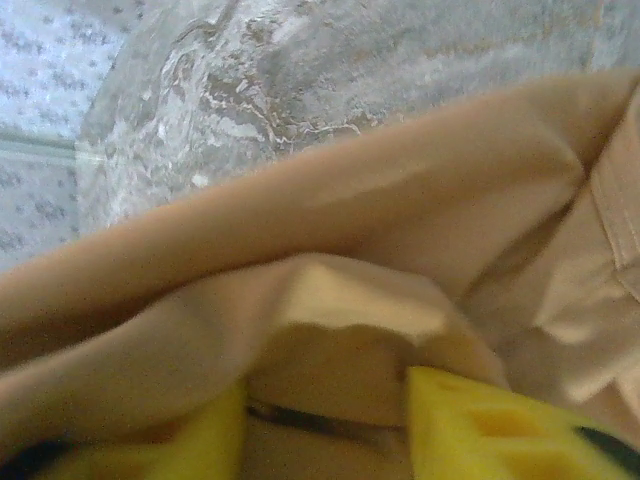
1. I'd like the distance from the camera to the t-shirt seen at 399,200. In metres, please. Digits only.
0.109
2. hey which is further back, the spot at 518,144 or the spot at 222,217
spot at 518,144
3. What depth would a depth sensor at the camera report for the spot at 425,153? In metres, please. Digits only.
0.108
